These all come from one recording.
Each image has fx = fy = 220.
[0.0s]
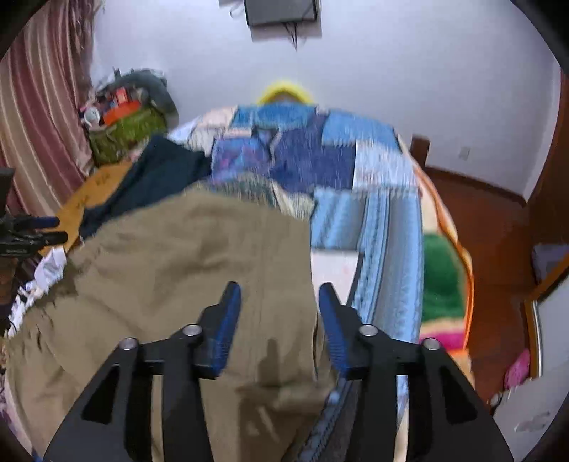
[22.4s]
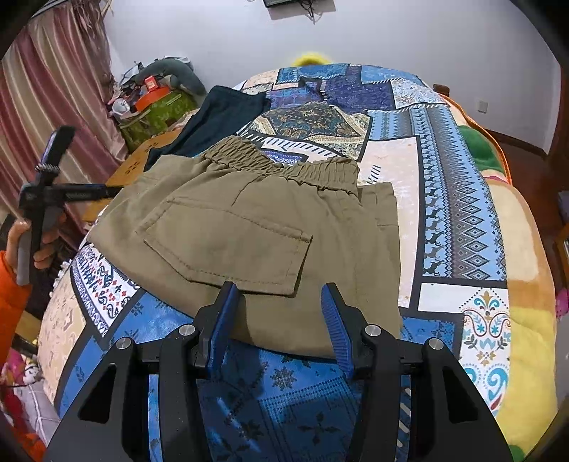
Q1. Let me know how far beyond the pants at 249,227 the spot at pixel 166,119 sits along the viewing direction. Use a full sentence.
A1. The extra depth of the spot at pixel 166,119 over the pants at 249,227 is 1108 mm.

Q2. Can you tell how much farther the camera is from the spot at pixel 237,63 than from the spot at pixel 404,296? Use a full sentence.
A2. The difference in camera distance, the spot at pixel 237,63 minus the spot at pixel 404,296, is 1051 mm.

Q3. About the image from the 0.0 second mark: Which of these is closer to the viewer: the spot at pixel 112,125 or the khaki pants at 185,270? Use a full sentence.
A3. From the camera's viewpoint, the closer of the spot at pixel 112,125 and the khaki pants at 185,270 is the khaki pants at 185,270.

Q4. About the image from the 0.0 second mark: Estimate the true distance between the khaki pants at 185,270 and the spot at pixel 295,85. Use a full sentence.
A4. The direct distance between the khaki pants at 185,270 and the spot at pixel 295,85 works out to 1297 mm.

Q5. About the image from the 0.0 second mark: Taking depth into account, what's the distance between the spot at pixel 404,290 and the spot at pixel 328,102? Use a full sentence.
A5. From the spot at pixel 404,290 to the spot at pixel 328,102 it is 1269 mm.

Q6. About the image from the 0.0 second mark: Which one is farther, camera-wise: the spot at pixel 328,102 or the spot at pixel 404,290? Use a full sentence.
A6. From the camera's viewpoint, the farther of the spot at pixel 328,102 and the spot at pixel 404,290 is the spot at pixel 328,102.

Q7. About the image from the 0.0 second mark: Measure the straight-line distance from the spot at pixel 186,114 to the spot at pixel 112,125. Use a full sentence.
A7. The distance of the spot at pixel 186,114 from the spot at pixel 112,125 is about 585 mm.

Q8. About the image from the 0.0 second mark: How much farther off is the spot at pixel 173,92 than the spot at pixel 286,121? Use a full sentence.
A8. The additional distance from the camera to the spot at pixel 173,92, beyond the spot at pixel 286,121, is 690 mm.

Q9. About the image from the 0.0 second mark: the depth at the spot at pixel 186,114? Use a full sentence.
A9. The camera is separated from the spot at pixel 186,114 by 1385 mm.

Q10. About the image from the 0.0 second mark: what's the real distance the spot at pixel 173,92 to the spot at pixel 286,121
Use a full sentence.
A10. The direct distance between the spot at pixel 173,92 and the spot at pixel 286,121 works out to 1296 mm.

